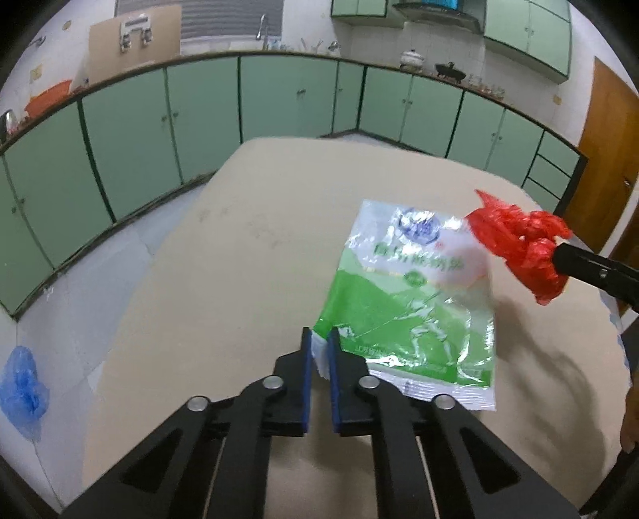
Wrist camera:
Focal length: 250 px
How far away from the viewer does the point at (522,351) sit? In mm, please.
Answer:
That's 128 millimeters.
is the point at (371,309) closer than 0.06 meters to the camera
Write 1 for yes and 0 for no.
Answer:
0
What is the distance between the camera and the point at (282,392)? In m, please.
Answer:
It's about 0.071 meters away.
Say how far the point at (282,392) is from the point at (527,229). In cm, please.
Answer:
I get 15.7 centimeters.
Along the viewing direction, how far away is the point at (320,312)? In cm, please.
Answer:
Close to 14.3 centimeters.
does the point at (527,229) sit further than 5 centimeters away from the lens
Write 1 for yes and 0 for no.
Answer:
1
